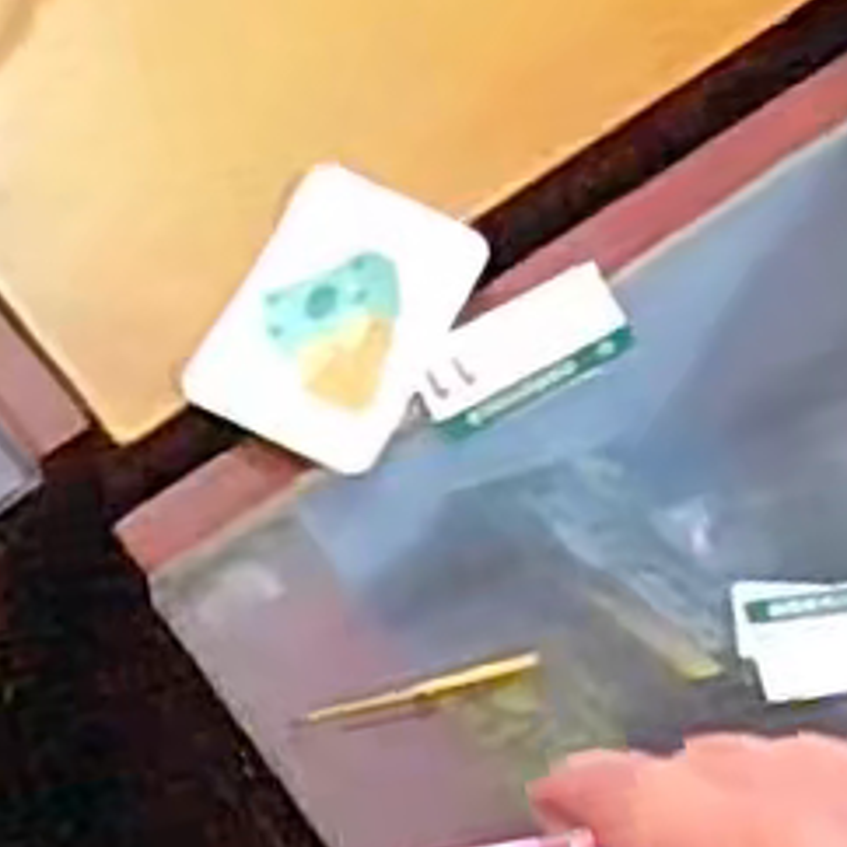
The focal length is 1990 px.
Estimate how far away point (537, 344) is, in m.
0.573
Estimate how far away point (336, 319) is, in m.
0.568
